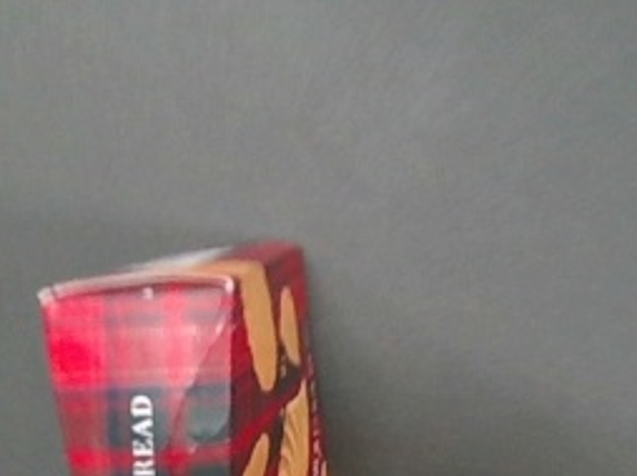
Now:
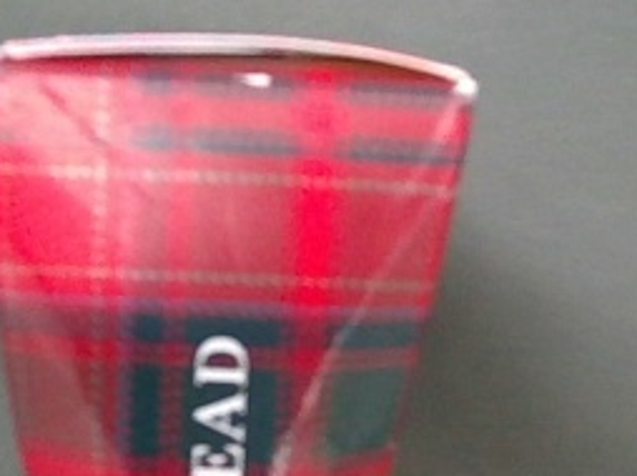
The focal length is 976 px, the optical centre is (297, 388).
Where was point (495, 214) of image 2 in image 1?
[441, 298]
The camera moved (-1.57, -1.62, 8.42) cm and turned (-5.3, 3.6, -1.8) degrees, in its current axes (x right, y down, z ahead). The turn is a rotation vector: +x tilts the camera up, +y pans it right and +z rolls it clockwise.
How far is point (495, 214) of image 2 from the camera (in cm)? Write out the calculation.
Same point in image 1: (441, 298)
Lens distortion: small
Without the rotation = (441, 298) rotated by (5.3, -3.6, 1.8) degrees = (384, 211)
Parallax in x = 384 − 495 = -111 px
Pixels from centre = 384 − 297 = 87 px
Depth = (focal length × move right − pixels from centre × move ahead) ÷ parallax = (976 × (-1.57) − 87 × 8.42) ÷ (-111) = (-1532.32 − 732.54) ÷ (-111) = -2264.86 ÷ (-111) = 20.4 cm
